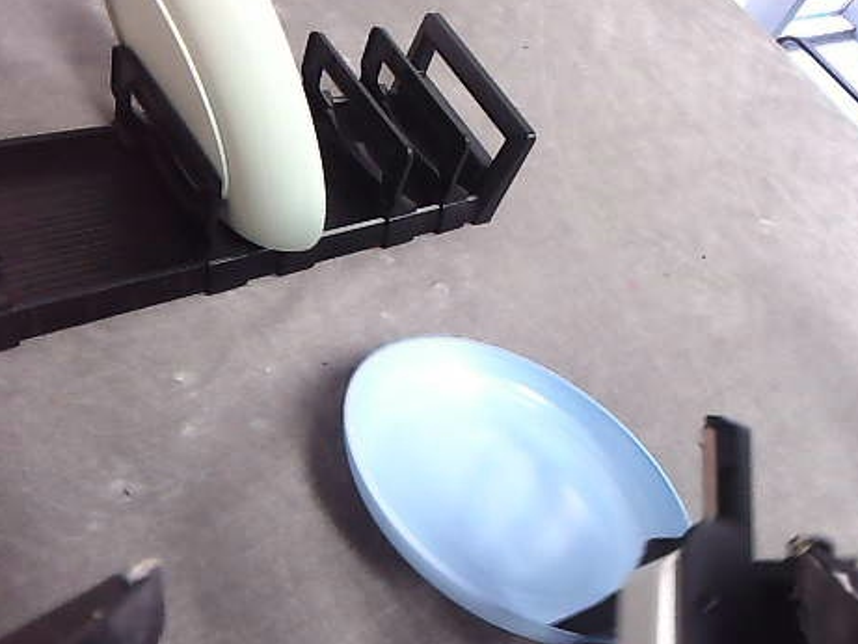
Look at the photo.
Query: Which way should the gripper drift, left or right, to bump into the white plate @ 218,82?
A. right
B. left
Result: B.
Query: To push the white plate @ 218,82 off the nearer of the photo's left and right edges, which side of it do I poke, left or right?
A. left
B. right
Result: B.
